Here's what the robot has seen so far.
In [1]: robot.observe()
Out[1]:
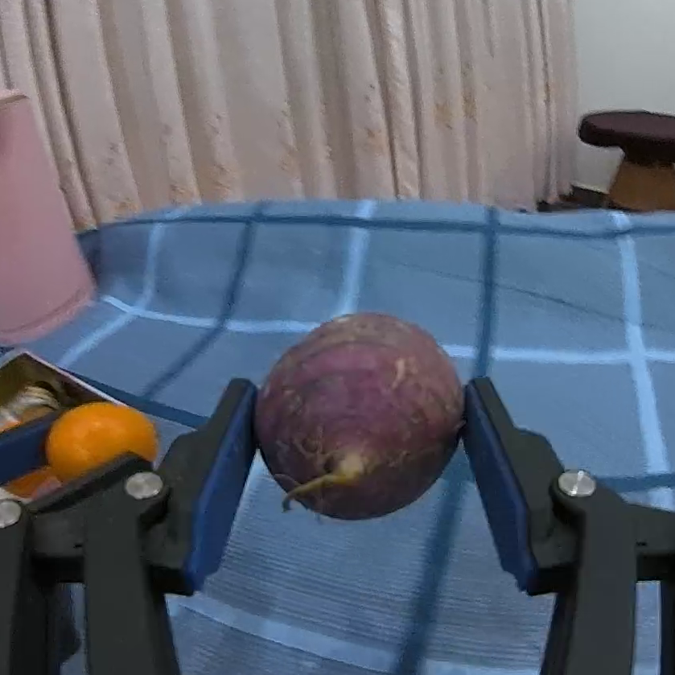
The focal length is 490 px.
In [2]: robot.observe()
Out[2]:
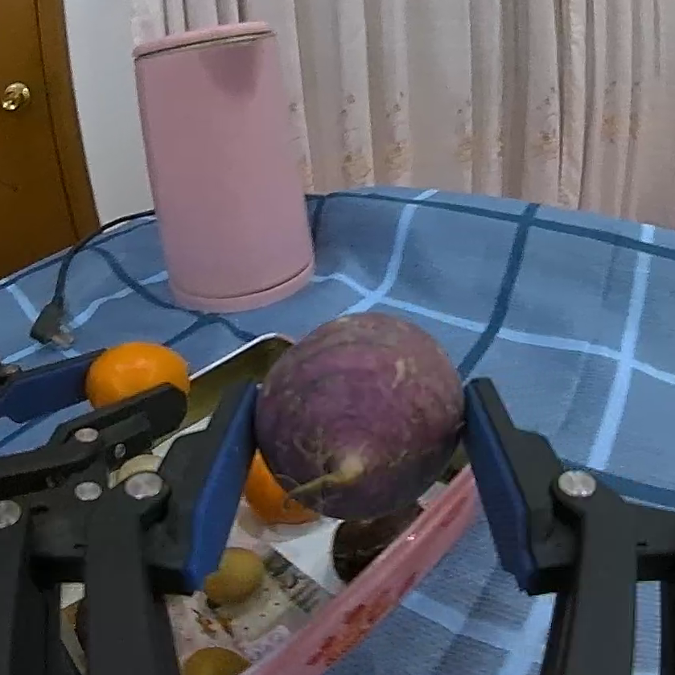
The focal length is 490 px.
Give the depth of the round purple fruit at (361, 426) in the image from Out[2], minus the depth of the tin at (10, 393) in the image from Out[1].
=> -19.0 cm
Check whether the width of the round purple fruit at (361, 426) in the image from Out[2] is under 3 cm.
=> no
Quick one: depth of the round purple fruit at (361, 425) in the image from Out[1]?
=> 9.3 cm
